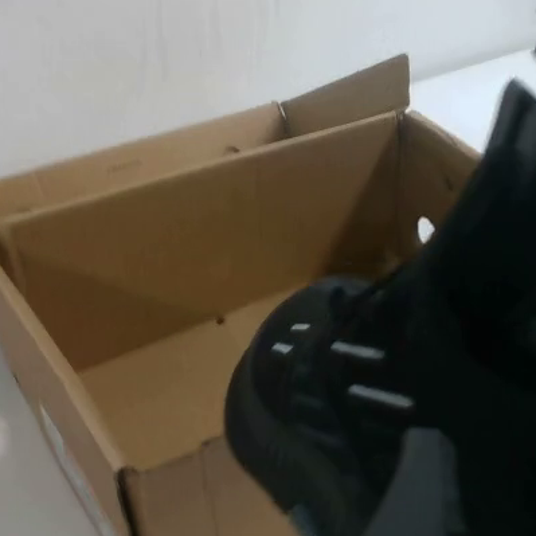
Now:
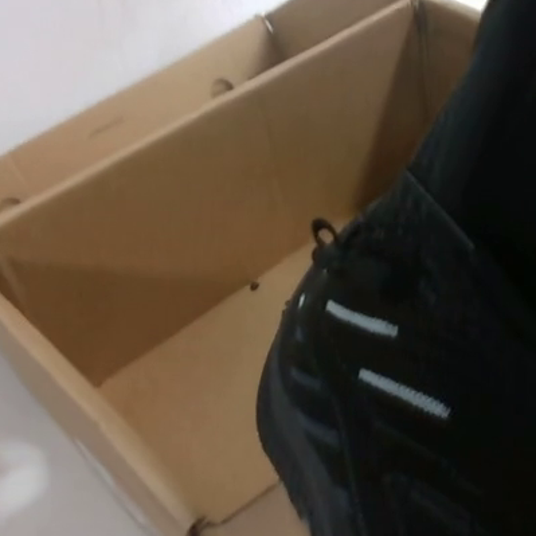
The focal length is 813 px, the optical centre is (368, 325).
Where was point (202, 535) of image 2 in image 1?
[127, 480]
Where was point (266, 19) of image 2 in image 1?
[281, 105]
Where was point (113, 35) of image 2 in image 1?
[147, 92]
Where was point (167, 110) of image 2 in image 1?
[179, 162]
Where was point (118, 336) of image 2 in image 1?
[94, 337]
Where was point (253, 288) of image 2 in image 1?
[219, 322]
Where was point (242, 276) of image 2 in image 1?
[212, 309]
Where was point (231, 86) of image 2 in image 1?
[237, 151]
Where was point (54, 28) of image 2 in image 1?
[98, 76]
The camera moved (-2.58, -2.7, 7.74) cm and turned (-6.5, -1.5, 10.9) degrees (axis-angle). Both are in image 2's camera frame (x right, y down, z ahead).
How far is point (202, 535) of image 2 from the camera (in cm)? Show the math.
Same point in image 1: (127, 480)
Lens distortion: small
Without the rotation = (127, 480) rotated by (6.5, 1.5, -10.9) degrees = (178, 425)
Shift in y = 425 - 535 = -110 px
Pixels from centre = 425 - 325 = 100 px
Depth = (focal length * move down - pixels from centre * move ahead) / shift = (813 * (-2.7) - 100 * 7.74) / (-110) = (-2195.1 - 774) / (-110) = -2969.1 / (-110) = 27.0 cm
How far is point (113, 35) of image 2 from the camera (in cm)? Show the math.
Same point in image 1: (147, 92)
Lens distortion: small
Without the rotation = (147, 92) rotated by (6.5, 1.5, -10.9) degrees = (112, 37)
Shift in y = 37 - 35 = 2 px, too small to triangulate
Depth by eye ~ 62.8 cm
